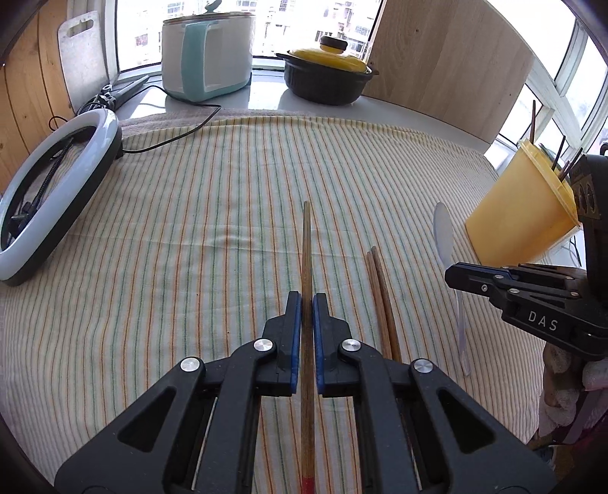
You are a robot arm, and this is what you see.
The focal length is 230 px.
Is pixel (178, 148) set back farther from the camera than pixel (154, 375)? Yes
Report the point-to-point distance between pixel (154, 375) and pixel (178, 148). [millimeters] About 228 mm
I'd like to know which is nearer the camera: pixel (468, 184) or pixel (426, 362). Pixel (426, 362)
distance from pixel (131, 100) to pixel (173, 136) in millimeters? About 232 mm
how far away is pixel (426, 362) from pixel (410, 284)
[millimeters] About 133 mm
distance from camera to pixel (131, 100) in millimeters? About 290 mm
